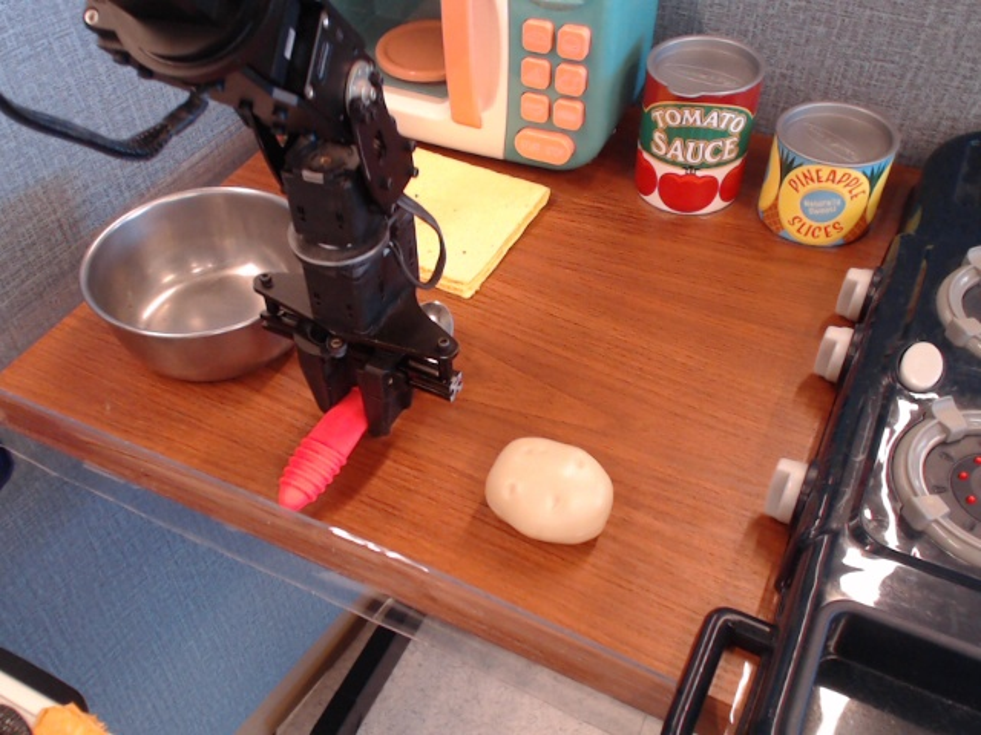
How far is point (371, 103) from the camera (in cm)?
32.2
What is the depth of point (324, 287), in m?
0.380
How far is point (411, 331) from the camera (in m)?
0.391
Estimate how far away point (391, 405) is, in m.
0.411
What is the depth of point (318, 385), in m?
0.428
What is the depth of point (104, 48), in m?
0.264
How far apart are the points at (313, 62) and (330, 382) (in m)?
0.176
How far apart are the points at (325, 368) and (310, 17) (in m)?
0.174
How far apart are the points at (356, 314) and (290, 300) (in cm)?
4.1
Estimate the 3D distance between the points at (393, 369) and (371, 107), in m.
0.118
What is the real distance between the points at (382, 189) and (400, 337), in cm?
6.9
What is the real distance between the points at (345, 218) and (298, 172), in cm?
2.4
